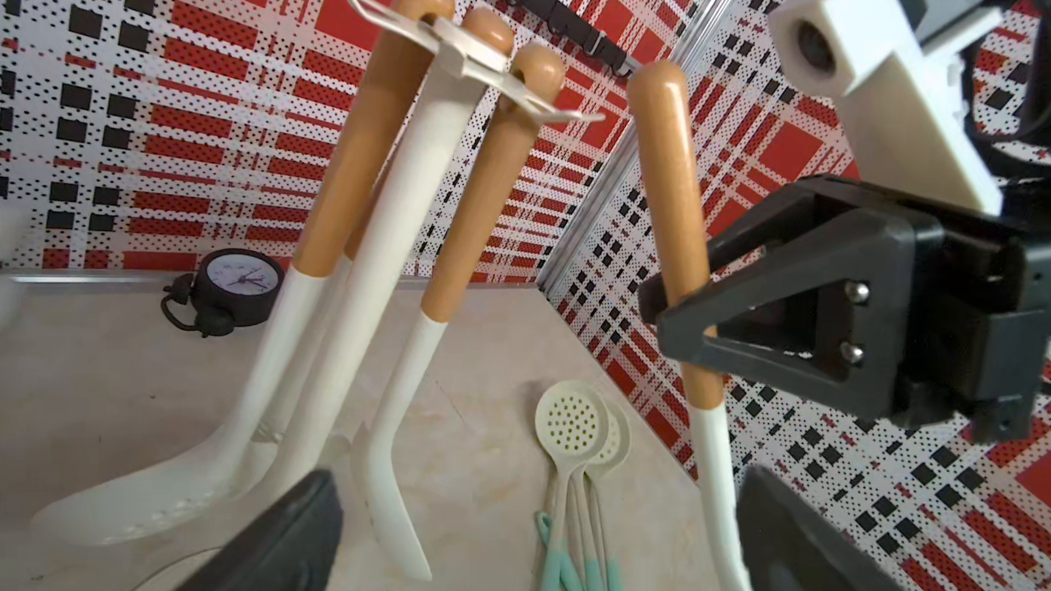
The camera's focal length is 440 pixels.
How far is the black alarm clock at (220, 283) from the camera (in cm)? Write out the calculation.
Real size ≈ 8.7 cm
Edges: (210, 254), (235, 327)
Size in pixels = √((235 − 210)² + (327 − 254)²) = 77 px
Depth = focal length × real size ÷ size in pixels = 440 × 8.7 ÷ 77 = 49.7 cm
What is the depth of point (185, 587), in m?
0.06
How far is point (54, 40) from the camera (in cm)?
37.2
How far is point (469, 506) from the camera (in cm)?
47.4
